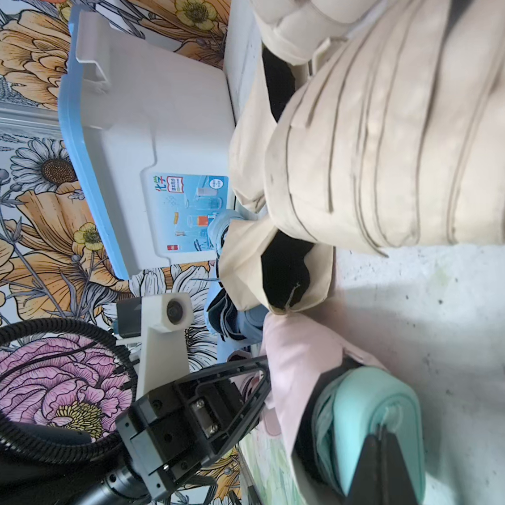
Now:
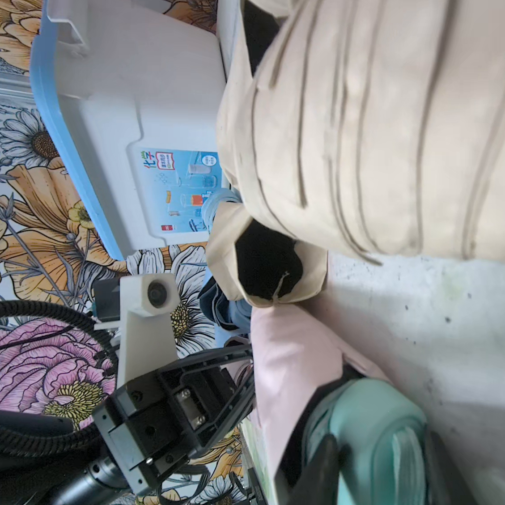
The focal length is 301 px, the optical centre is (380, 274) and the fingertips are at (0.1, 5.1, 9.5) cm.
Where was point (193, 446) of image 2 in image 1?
[206, 453]
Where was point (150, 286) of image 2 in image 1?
[169, 303]
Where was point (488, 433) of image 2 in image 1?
[474, 387]
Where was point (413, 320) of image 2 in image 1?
[413, 306]
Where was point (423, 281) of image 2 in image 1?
[420, 273]
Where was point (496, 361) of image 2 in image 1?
[477, 328]
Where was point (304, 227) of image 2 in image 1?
[328, 230]
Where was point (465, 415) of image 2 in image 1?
[456, 376]
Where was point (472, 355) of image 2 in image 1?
[460, 327]
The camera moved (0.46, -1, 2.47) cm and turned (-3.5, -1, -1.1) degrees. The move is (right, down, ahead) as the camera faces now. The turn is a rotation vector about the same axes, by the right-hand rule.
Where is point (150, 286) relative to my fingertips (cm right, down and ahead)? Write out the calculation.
In image 1: (169, 303)
Lens distortion: small
Corrected for the turn = (169, 303) rotated by (3.5, 1, 1.1) degrees = (177, 280)
Parallax in x = 177 - 150 = 27 px
Pixels from centre = 177 - 380 = -203 px
Depth = (focal length · move right - pixels from centre · move ahead) / parallax = (301 · 0.46 - (-203) · 2.47) / 27 = (138.46 - (-501.41)) / 27 = 639.87 / 27 = 23.7 cm
Right of the camera ≈ -18.2 cm
Down from the camera ≈ 0.8 cm
From the fingertips = (right, down, depth) - fingertips = (-18.2, 0.8, 23.7) - (0.1, 5.1, 9.5) = (-18.3, -4.3, 14.2) cm
Is that point where the fingertips would close? no
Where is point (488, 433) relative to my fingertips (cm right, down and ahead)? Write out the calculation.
In image 1: (474, 387)
Lens distortion: small
Corrected for the turn = (474, 387) rotated by (3.5, 1, 1.1) degrees = (476, 369)
Parallax in y = 369 - 433 = -64 px
Pixels from centre = 369 - 274 = 95 px
Depth = (focal length · move down - pixels from centre · move ahead) / parallax = (301 · (-1) - 95 · 2.47) / (-64) = (-301 - 234.65) / (-64) = -535.65 / (-64) = 8.4 cm
Right of the camera ≈ 3.0 cm
Down from the camera ≈ 4.1 cm
From the fingertips = (right, down, depth) - fingertips = (3.0, 4.1, 8.4) - (0.1, 5.1, 9.5) = (2.9, -1.0, -1.1) cm
Is that point where the fingertips would close? maybe
